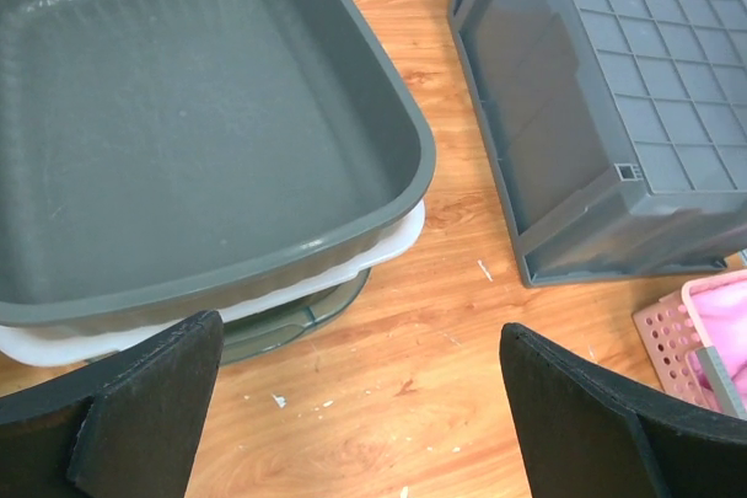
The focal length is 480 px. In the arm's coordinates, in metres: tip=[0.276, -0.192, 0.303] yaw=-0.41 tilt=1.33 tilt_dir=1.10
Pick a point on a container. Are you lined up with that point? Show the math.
Container: pixel (606, 75)
Going straight down, the gripper lands at: (275, 434)
Offset right in the image ≈ 0.250 m
Offset up in the image ≈ 0.302 m
Image right, in the arm's axes = (cos(yaw), sin(yaw)) = (cos(-0.41), sin(-0.41)) = (0.917, -0.399)
Image up, in the arm's axes = (-sin(yaw), cos(yaw)) = (0.399, 0.917)
Move = offset right × image right + offset up × image up = 0.250 × (0.917, -0.399) + 0.302 × (0.399, 0.917) = (0.350, 0.177) m
New position = tip + move = (0.276, -0.192) + (0.350, 0.177) = (0.626, -0.015) m
Distance to move = √(0.350² + 0.177²) = 0.392 m
Lined up (within 0.02 m)? 0.392 ≥ 0.02, so no
